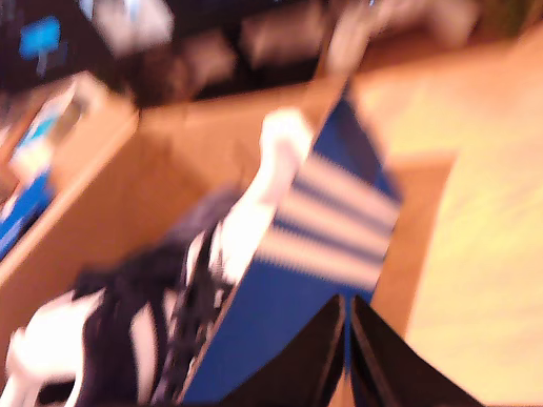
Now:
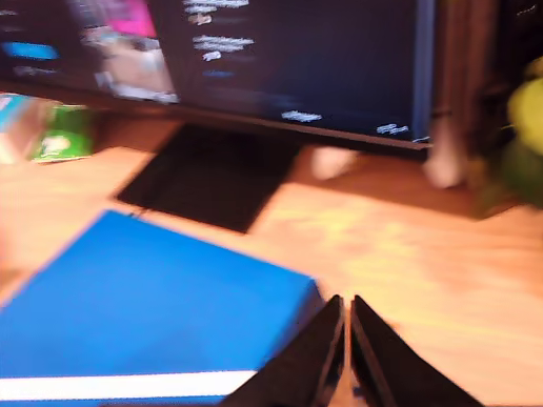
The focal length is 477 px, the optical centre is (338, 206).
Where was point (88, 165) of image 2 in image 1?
hidden
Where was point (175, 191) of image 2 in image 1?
hidden
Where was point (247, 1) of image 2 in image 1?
out of view
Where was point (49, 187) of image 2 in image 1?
hidden
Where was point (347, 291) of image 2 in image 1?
[395, 142]
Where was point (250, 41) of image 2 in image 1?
out of view
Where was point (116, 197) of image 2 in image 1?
hidden
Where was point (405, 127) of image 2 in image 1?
out of view
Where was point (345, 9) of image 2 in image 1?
out of view
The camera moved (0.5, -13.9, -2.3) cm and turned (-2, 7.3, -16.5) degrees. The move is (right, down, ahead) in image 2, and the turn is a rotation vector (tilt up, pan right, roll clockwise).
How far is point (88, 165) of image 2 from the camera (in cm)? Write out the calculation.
Same point in image 1: hidden, so can't triangulate
Depth ≈ 61.9 cm
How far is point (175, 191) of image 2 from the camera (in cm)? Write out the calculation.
Same point in image 1: hidden, so can't triangulate
Depth ≈ 55.2 cm
